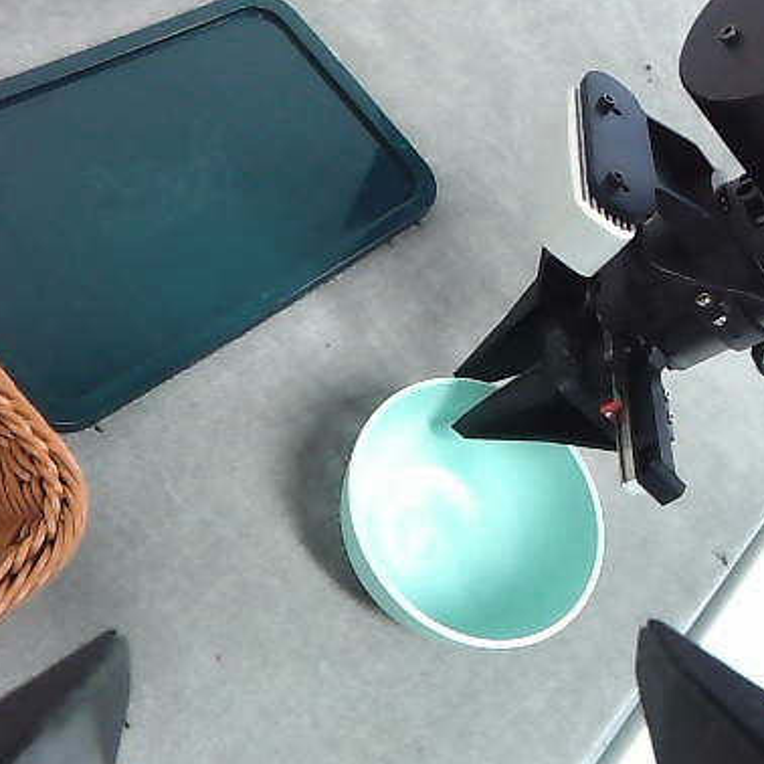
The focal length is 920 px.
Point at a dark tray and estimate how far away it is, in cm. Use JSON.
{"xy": [114, 207], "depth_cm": 44.0}
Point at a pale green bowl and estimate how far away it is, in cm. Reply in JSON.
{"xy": [473, 536], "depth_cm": 44.5}
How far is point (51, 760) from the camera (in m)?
0.098
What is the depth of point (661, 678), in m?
0.111
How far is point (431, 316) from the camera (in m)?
0.490
